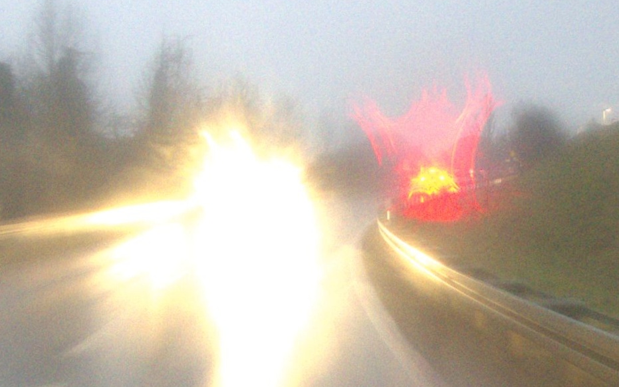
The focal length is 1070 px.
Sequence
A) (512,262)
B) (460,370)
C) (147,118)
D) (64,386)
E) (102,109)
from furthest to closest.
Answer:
1. (147,118)
2. (102,109)
3. (512,262)
4. (460,370)
5. (64,386)

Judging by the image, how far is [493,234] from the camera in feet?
105

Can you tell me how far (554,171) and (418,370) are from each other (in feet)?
84.3

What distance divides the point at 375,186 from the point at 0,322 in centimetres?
865

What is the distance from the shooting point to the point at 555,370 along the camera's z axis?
1051 centimetres

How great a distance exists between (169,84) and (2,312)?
30895mm

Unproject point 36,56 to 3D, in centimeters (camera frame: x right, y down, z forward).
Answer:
(-952, -456, 3722)

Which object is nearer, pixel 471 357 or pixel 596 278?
pixel 471 357

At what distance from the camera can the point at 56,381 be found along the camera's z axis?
8.45 metres

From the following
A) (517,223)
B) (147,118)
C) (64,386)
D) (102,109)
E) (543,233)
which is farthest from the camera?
(147,118)

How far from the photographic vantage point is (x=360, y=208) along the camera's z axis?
24150 millimetres

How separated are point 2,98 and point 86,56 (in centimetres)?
3393

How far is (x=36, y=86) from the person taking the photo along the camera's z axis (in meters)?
37.7

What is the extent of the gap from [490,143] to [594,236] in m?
43.5

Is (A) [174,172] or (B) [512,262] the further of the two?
(A) [174,172]

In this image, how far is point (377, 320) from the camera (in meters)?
13.7

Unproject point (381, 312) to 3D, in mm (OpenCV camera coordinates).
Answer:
(975, 1539, 14546)

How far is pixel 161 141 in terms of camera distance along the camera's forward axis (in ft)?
174

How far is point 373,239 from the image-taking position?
24.2 metres

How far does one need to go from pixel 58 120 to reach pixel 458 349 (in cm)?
2876

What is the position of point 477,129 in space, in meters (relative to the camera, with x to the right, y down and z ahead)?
(9.84, -3.58, 63.49)

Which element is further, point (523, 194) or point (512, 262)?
point (523, 194)

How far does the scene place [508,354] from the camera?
1122 centimetres
